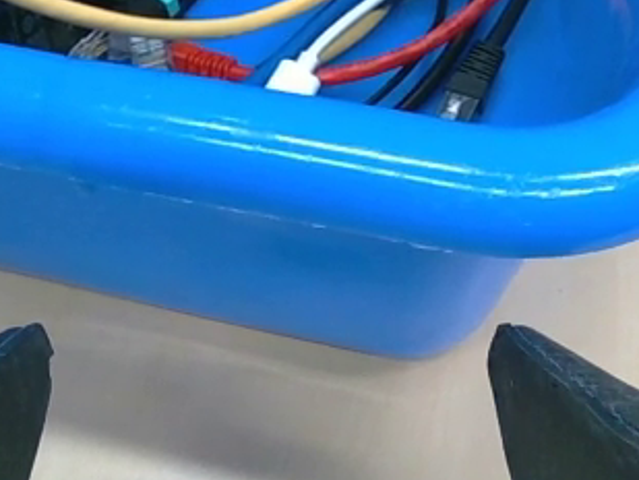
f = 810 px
<question>What distance is pixel (x=166, y=406) from the camera at?
A) 21.6 cm B) 41.5 cm</question>
<answer>A) 21.6 cm</answer>
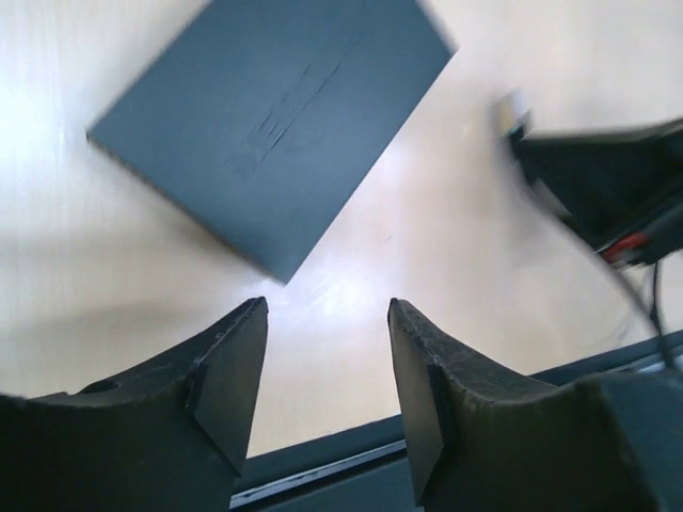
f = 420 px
<question>What distance is pixel (x=8, y=224) from the camera at?
A) 5.1 cm B) 2.9 cm C) 15.8 cm D) 9.0 cm</question>
<answer>C) 15.8 cm</answer>
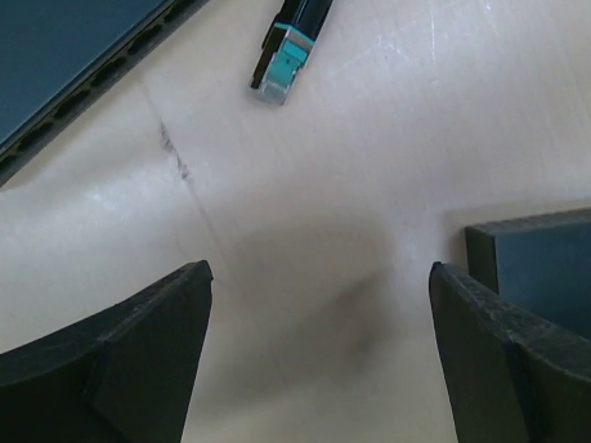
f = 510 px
<question>What distance is pixel (x=352, y=417) from the camera at?
A) 18.2 cm B) 32.4 cm</question>
<answer>A) 18.2 cm</answer>
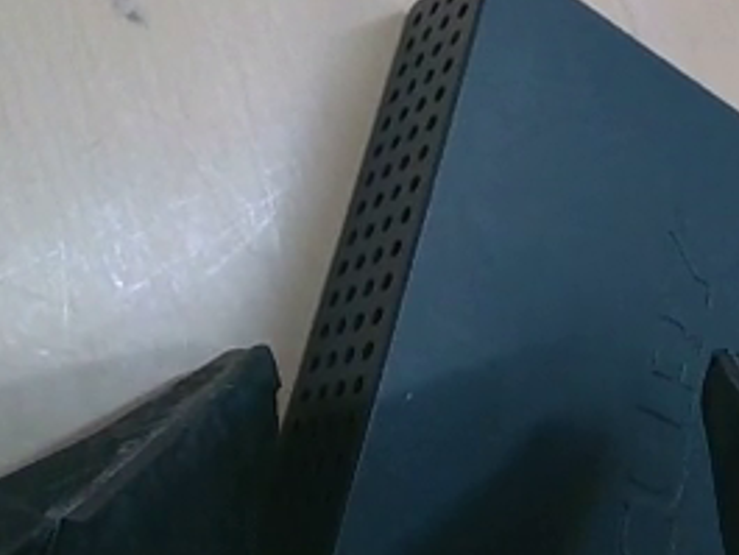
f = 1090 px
<question>What distance is pixel (x=71, y=101) from the camera at?
A) 15.2 cm B) 32.1 cm C) 3.4 cm D) 7.2 cm</question>
<answer>A) 15.2 cm</answer>
